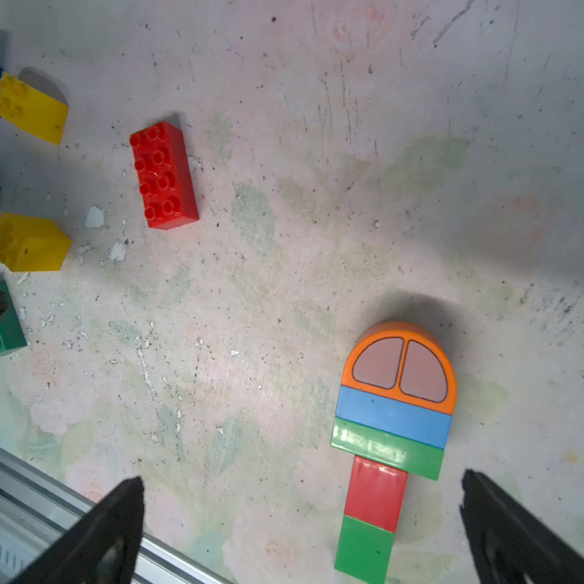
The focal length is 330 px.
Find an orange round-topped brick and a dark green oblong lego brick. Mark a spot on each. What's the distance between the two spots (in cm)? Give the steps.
Orange round-topped brick: at (399, 366), depth ~ 18.7 cm
Dark green oblong lego brick: at (363, 552), depth ~ 20.4 cm
Offset in the image plane ~ 11.2 cm
Depth offset = 20.4 - 18.7 = 1.7 cm
Total distance = sqrt(offset in the image plane**2 + depth offset**2) = sqrt(11.2**2 + 1.7**2) = 11.3 cm
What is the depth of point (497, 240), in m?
0.195
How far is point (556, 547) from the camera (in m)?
0.066
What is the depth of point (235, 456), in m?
0.263
